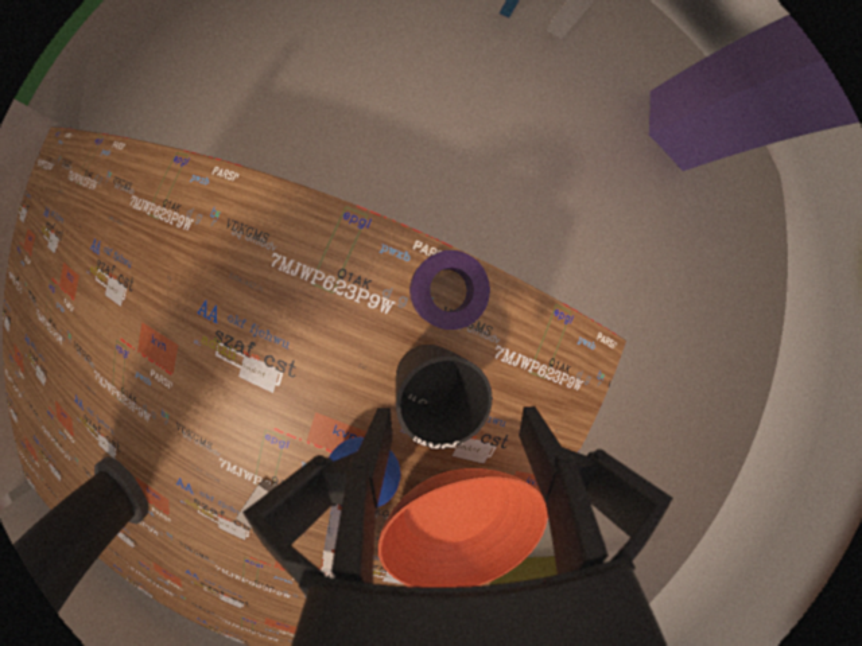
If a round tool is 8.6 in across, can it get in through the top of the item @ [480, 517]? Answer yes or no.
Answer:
No
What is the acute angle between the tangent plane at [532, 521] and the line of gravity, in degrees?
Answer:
19
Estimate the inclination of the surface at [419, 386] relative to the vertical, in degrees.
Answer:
90
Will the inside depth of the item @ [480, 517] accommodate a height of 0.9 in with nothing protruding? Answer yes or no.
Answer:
Yes
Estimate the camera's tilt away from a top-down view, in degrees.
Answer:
11
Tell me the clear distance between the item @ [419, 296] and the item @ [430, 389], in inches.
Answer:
0.5
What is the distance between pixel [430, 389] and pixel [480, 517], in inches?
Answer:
6.0
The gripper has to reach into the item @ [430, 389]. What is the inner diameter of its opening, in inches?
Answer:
2.1
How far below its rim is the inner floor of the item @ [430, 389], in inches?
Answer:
2.5
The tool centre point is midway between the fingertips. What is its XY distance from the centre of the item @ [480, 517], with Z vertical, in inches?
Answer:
5.6
